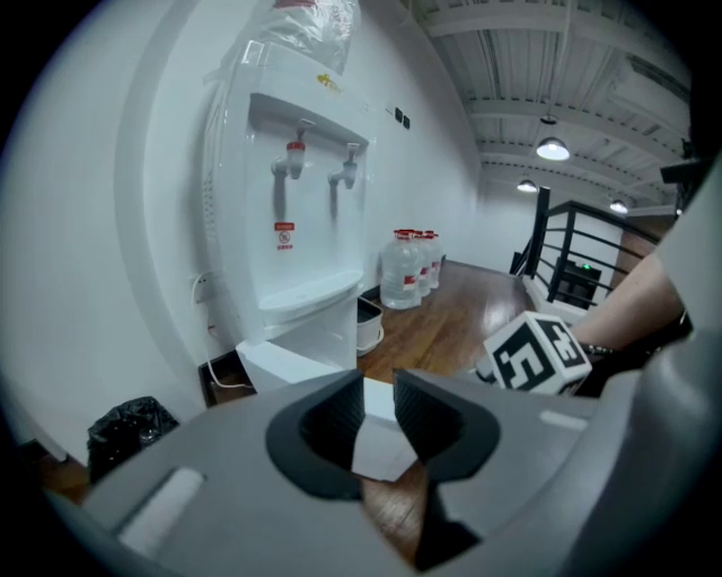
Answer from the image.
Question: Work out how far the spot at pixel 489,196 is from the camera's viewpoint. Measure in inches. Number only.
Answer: 137.1

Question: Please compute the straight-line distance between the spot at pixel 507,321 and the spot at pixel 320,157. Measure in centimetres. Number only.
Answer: 132.6

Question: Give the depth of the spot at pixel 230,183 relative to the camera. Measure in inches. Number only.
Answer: 5.6

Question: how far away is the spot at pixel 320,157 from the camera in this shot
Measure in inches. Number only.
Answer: 9.8

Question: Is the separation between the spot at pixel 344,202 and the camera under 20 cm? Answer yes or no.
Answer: No

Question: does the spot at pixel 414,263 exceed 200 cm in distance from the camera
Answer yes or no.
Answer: No

